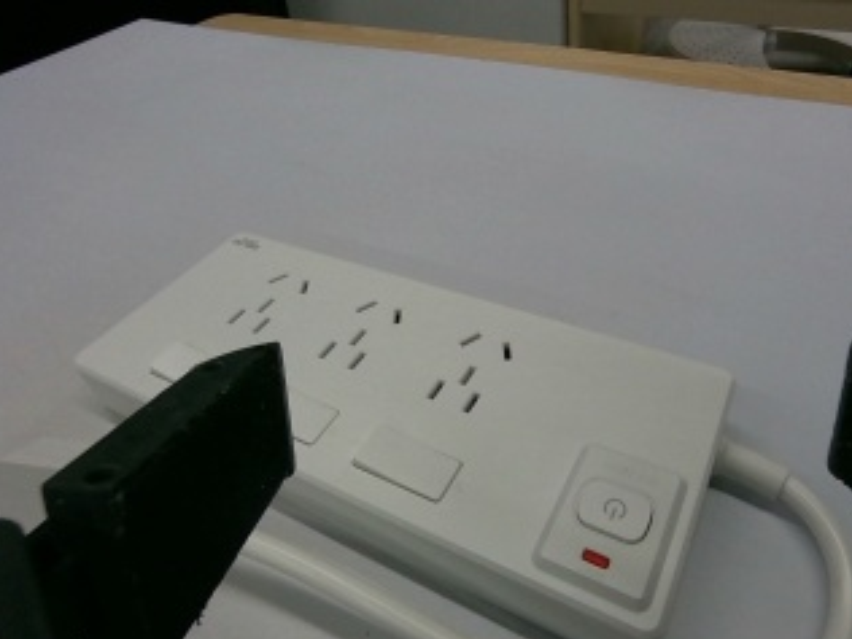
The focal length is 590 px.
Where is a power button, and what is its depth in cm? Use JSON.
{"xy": [607, 510], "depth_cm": 14.8}
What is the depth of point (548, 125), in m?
0.356
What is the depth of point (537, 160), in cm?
32.7
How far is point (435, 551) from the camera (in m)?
0.152
